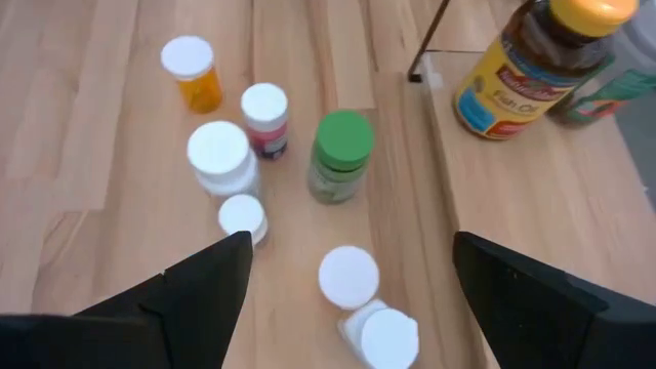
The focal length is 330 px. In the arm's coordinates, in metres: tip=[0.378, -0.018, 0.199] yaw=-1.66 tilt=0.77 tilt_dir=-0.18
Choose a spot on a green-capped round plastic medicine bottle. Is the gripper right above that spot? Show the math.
Green-capped round plastic medicine bottle: pixel (342, 148)
Where the gripper would land: (324, 291)
Error right in the image ~ 0.010 m
Error up in the image ~ 0.098 m
Image right, in the arm's axes = (cos(yaw), sin(yaw)) = (cos(-1.66), sin(-1.66)) = (-0.089, -0.996)
Image up, in the arm's axes = (-sin(yaw), cos(yaw)) = (0.996, -0.089)
Move = error right * image right + error up * image up = 0.010 * (-0.089, -0.996) + 0.098 * (0.996, -0.089) = (0.097, -0.019) m
New position = tip + move = (0.378, -0.018) + (0.097, -0.019) = (0.475, -0.037) m
Length of the move = sqrt(0.097**2 + (-0.019)**2) = 0.099 m
Lined up (within 0.02 m)? 0.099 >= 0.02, so no
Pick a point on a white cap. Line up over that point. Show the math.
White cap: pixel (350, 268)
Where the gripper would land: (324, 291)
Error right in the image ~ 0.019 m
Error up in the image ~ 0.017 m
Image right, in the arm's axes = (cos(yaw), sin(yaw)) = (cos(-1.66), sin(-1.66)) = (-0.089, -0.996)
Image up, in the arm's axes = (-sin(yaw), cos(yaw)) = (0.996, -0.089)
Move = error right * image right + error up * image up = 0.019 * (-0.089, -0.996) + 0.017 * (0.996, -0.089) = (0.015, -0.020) m
New position = tip + move = (0.378, -0.018) + (0.015, -0.020) = (0.393, -0.038) m
Length of the move = sqrt(0.015**2 + (-0.020)**2) = 0.025 m
Lined up before moving (within 0.02 m)? 0.025 >= 0.02, so no
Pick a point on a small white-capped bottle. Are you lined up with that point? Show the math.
Small white-capped bottle: pixel (219, 153)
Where the gripper would land: (324, 291)
Error right in the image ~ -0.077 m
Error up in the image ~ 0.089 m
Image right, in the arm's axes = (cos(yaw), sin(yaw)) = (cos(-1.66), sin(-1.66)) = (-0.089, -0.996)
Image up, in the arm's axes = (-sin(yaw), cos(yaw)) = (0.996, -0.089)
Move = error right * image right + error up * image up = -0.077 * (-0.089, -0.996) + 0.089 * (0.996, -0.089) = (0.095, 0.069) m
New position = tip + move = (0.378, -0.018) + (0.095, 0.069) = (0.473, 0.051) m
Length of the move = sqrt(0.095**2 + 0.069**2) = 0.117 m
Lined up (within 0.02 m)? 0.117 >= 0.02, so no
